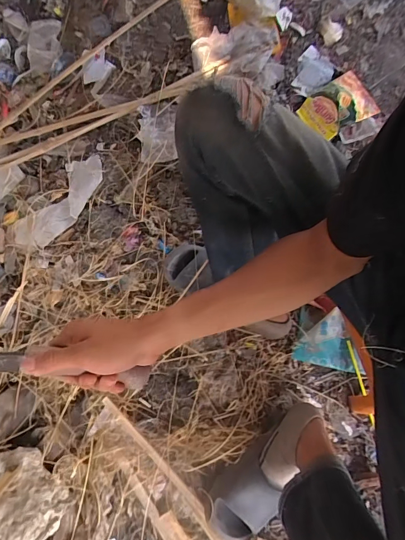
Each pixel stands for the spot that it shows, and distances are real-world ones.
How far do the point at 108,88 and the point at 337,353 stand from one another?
902mm

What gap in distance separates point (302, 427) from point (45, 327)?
0.611 metres

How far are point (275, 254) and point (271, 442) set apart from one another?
0.449 metres

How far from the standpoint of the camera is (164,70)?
967 millimetres

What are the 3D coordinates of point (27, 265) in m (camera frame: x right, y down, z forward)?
(-0.444, -0.011, 0.903)

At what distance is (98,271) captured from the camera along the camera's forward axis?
0.879 m

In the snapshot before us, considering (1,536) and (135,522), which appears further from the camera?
(135,522)

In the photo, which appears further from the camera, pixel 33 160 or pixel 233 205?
pixel 33 160

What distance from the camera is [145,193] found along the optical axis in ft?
3.009

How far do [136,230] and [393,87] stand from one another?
0.760m

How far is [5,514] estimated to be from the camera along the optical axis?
671mm

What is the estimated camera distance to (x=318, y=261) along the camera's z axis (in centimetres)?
42.7

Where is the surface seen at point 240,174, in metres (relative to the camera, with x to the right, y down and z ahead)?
(0.049, -0.126, 0.469)

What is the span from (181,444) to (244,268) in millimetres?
497

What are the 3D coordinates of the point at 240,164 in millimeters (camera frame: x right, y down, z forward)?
(49, -136, 461)

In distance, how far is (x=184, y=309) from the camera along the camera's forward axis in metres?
0.404

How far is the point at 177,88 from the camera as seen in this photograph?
0.952 meters

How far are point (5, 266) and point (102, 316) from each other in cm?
28.8

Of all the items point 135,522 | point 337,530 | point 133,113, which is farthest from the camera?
point 133,113

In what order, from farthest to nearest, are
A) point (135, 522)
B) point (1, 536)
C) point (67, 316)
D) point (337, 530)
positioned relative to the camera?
point (67, 316) > point (135, 522) > point (1, 536) > point (337, 530)

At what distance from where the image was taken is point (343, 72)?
941 mm

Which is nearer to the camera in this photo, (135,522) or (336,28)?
(135,522)

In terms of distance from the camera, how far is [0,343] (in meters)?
0.834
